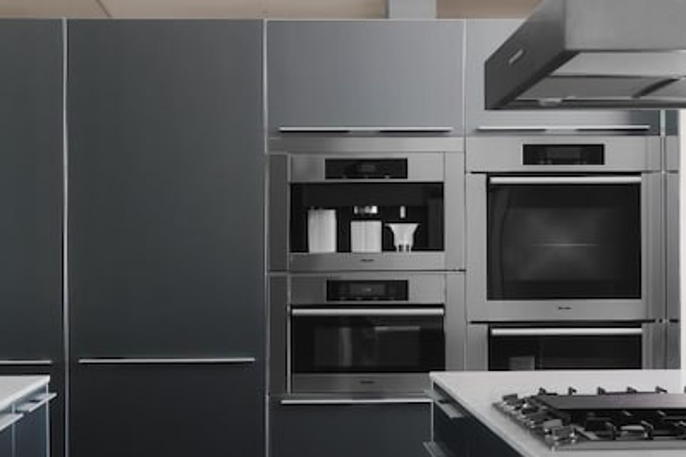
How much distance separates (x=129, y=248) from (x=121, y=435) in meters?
0.72

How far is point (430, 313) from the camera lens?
466cm

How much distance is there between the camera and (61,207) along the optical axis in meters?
4.60

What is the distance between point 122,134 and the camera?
463cm

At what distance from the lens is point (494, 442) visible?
2668mm

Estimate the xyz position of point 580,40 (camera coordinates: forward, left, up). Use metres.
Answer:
(2.34, -0.46, 0.37)

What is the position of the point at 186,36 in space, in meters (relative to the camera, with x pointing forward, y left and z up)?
(4.67, 0.61, 0.74)

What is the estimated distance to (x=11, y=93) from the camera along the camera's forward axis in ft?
15.1

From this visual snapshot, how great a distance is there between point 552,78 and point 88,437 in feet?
8.43

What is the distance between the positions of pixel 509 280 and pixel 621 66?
212cm

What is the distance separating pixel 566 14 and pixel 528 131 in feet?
7.78

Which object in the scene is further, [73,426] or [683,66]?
[73,426]

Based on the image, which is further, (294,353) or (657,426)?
(294,353)

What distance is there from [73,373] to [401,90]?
1675 mm

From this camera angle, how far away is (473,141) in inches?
184

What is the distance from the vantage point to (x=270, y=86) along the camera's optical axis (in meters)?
4.67

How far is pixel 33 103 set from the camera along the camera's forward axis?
4604 millimetres

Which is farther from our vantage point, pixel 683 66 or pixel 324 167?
pixel 324 167

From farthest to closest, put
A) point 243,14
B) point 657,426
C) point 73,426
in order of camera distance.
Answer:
point 243,14
point 73,426
point 657,426

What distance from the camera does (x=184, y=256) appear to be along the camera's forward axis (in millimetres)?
4629

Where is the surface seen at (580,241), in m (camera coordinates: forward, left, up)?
(4.70, -0.93, -0.05)

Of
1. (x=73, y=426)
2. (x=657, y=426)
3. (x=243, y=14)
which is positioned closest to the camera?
(x=657, y=426)

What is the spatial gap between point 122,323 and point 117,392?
26cm
